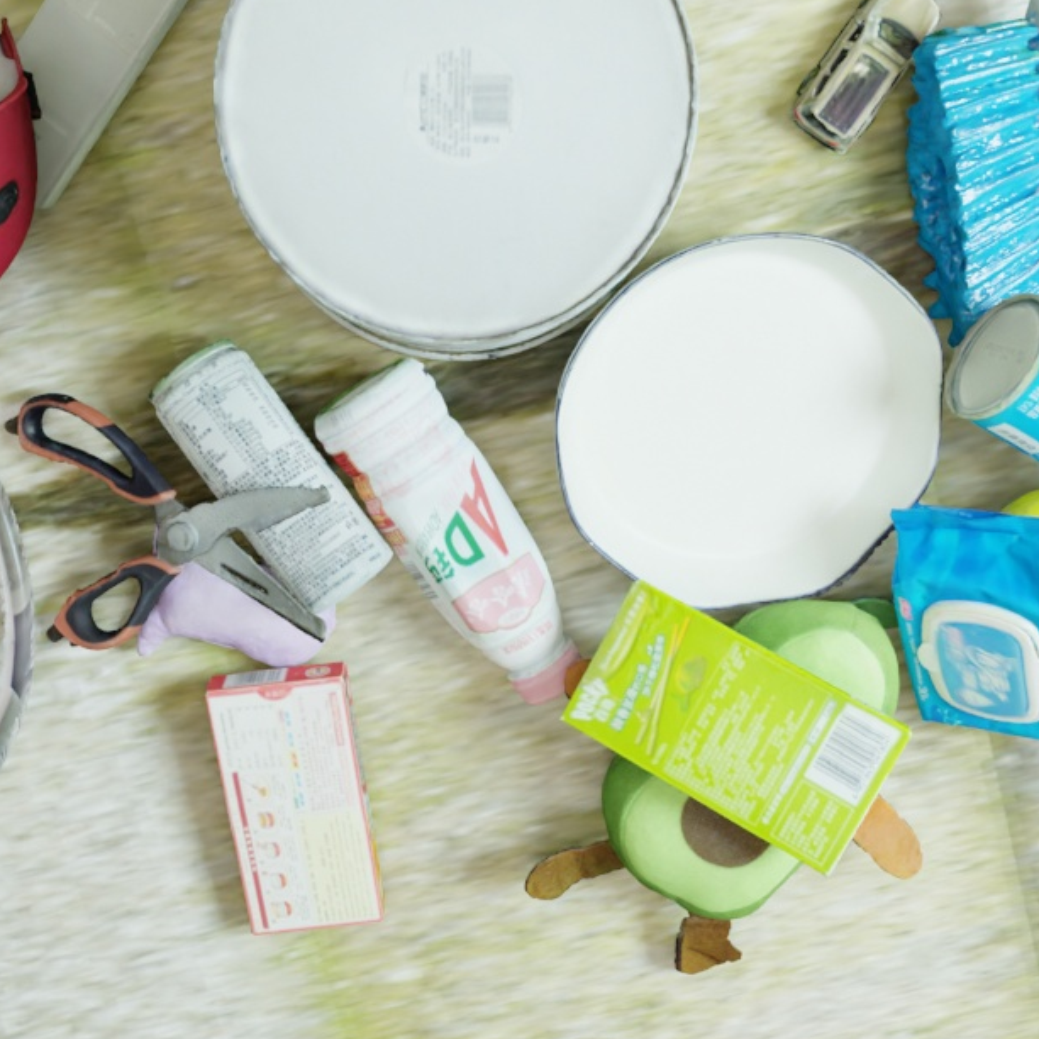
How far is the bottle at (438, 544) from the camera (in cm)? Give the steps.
Endpoints: (357, 386), (561, 693)
True size ≈ 19.8 cm
Size in the image = √((561 − 357)² + (693 − 386)²) = 369 px
Focal length ≈ 1560 px
Distance = focal length × true size ÷ size in the image = 1560 × 19.8 ÷ 369 = 83.7 cm
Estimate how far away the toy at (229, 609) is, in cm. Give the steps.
Endpoints: (167, 585), (306, 663)
True size ≈ 8.7 cm
Size in the image = √((306 − 167)² + (663 − 585)²) = 159 px
Distance = focal length × true size ÷ size in the image = 1560 × 8.7 ÷ 159 = 85.4 cm
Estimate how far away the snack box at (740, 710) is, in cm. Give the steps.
Endpoints: (574, 670), (920, 867)
True size ≈ 20.2 cm
Size in the image = √((920 − 574)² + (867 − 670)²) = 398 px
Distance = focal length × true size ÷ size in the image = 1560 × 20.2 ÷ 398 = 79.2 cm
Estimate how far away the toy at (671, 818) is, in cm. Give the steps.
Endpoints: (528, 873), (918, 871)
True size ≈ 21.3 cm
Size in the image = √((918 − 528)² + (873 − 871)²) = 390 px
Distance = focal length × true size ÷ size in the image = 1560 × 21.3 ÷ 390 = 85.2 cm
